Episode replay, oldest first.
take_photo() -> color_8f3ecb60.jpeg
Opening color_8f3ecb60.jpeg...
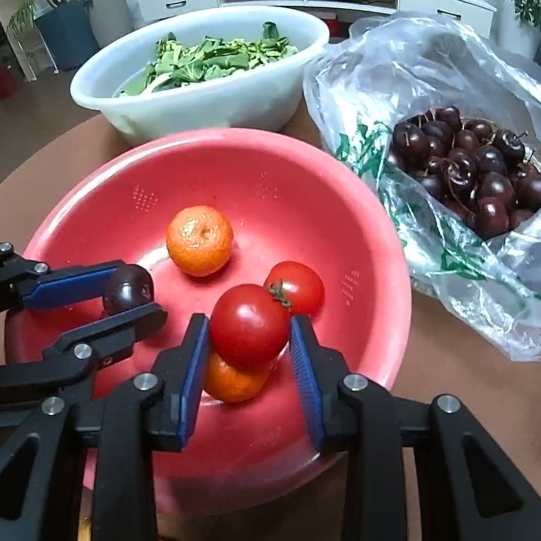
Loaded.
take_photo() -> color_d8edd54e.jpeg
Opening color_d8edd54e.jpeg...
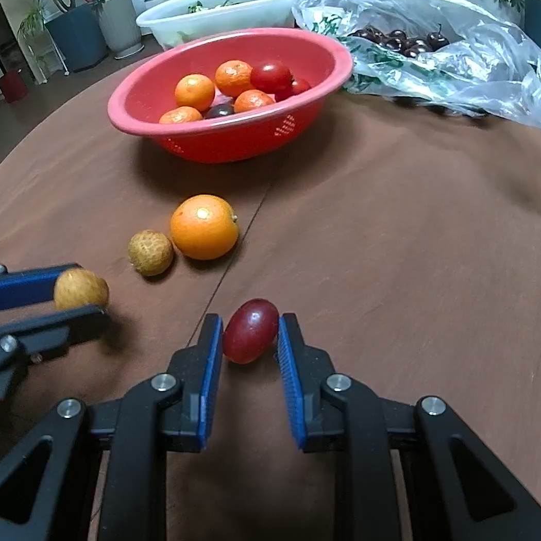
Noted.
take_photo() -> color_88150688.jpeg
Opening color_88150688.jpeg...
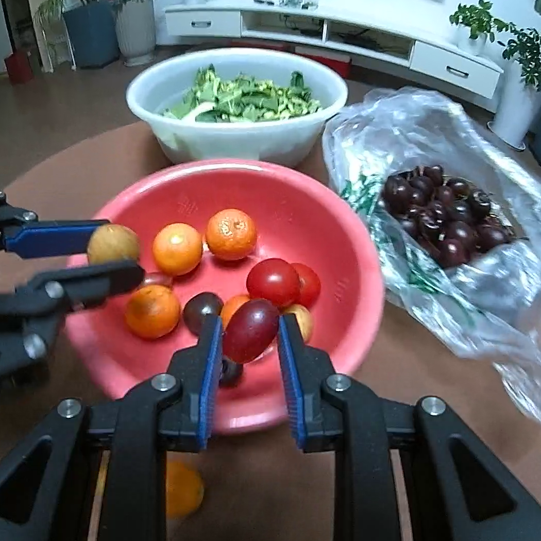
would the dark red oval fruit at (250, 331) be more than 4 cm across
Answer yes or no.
No.
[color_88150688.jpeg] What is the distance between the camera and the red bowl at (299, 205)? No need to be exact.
Somewhere near 23 cm.
